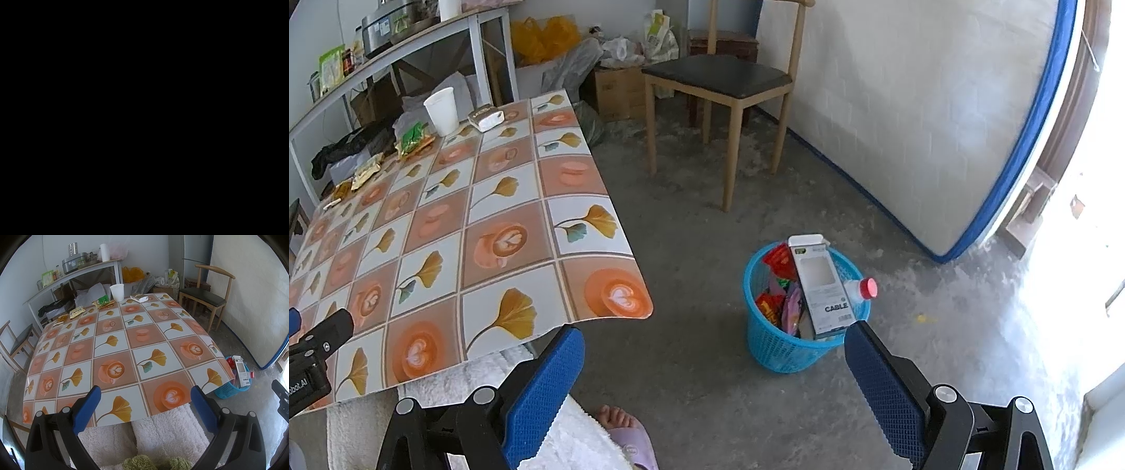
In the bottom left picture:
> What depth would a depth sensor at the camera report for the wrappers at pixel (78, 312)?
44.6 centimeters.
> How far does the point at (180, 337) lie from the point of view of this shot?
29.4 centimeters.
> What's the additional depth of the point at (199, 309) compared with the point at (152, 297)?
86.8 centimeters.
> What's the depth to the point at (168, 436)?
17.5 centimeters.
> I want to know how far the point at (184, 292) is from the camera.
82.0 centimeters.
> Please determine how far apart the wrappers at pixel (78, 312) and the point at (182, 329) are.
48.4 centimeters.
